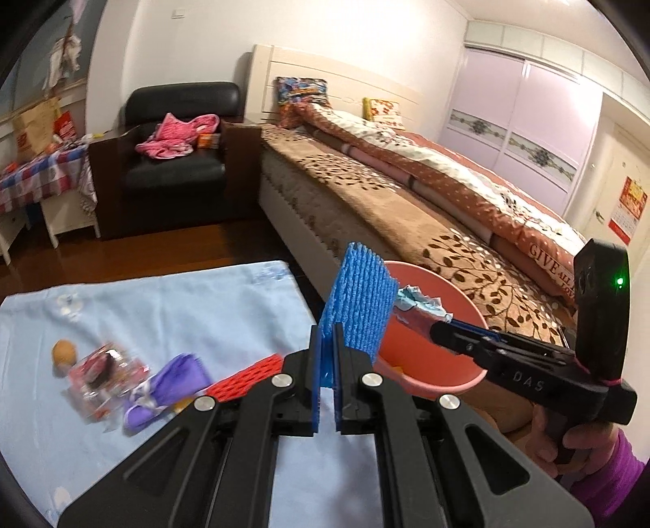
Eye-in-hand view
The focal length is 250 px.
[INFO] the spot at pixel [175, 306] or the black armchair farther away: black armchair
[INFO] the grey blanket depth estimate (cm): not in frame
[INFO] distance from camera to the purple packet (cm): 16.5
